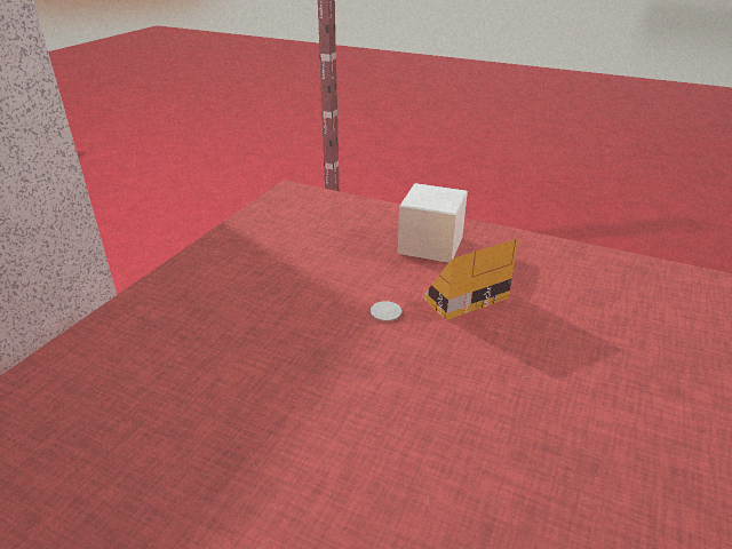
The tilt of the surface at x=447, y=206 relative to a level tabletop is 1 degree.
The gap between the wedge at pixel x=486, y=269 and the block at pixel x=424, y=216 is 2.7 centimeters.
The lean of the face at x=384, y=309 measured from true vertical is 90 degrees.
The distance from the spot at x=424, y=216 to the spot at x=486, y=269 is 7.7 centimeters.
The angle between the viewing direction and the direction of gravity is 57 degrees.
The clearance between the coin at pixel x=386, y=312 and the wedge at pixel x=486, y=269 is 2.1 centimeters.
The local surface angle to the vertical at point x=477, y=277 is 0 degrees.
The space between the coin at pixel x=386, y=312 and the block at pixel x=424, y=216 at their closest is 6.8 centimeters.
